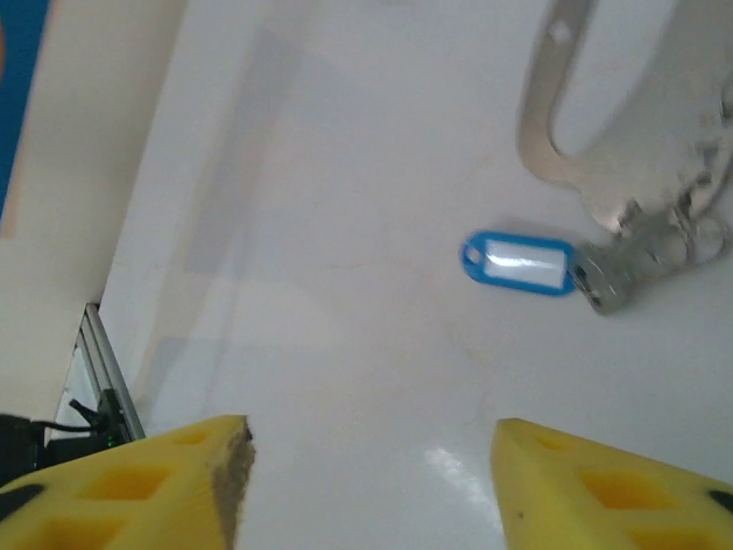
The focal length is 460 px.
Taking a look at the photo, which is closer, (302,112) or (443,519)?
(443,519)

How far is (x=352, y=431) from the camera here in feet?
0.769

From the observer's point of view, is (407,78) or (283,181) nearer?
(407,78)

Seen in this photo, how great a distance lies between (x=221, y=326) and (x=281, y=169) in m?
0.131

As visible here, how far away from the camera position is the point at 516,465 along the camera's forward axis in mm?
82

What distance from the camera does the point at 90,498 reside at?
65 millimetres

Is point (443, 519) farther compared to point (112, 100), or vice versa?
point (112, 100)

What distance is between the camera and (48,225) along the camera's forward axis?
0.627 metres

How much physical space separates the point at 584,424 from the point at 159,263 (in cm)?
45.6

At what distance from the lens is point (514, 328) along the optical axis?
0.588 feet

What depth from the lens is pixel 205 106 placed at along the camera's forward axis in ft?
1.528

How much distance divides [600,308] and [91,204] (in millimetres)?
694

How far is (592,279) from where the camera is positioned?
0.511 ft

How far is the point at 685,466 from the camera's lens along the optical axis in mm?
132

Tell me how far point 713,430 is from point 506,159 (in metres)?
0.121

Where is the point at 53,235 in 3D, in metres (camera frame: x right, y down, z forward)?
(-0.439, -0.055, 0.635)

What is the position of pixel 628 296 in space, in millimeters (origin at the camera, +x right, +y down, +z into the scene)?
(86, 7, 149)

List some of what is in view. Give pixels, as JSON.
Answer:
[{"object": "keyring", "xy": [520, 263]}]
